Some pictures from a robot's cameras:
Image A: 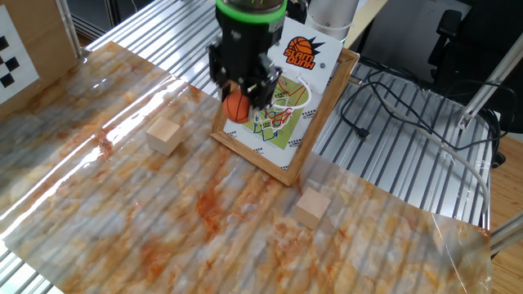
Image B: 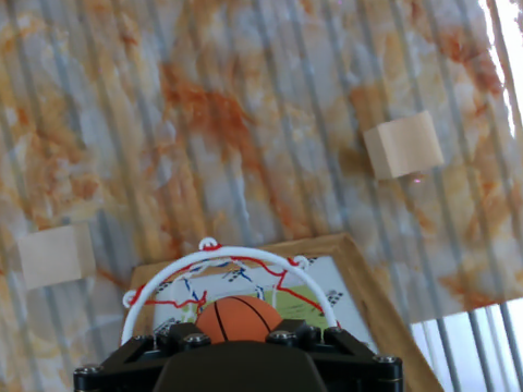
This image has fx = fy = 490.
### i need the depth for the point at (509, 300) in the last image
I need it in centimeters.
61.4 centimetres or so.

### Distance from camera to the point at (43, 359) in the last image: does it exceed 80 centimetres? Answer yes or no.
no

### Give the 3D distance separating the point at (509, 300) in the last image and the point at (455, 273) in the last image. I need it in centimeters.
I'd say 7.6 centimetres.

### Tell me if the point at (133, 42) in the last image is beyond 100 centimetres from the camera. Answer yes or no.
no

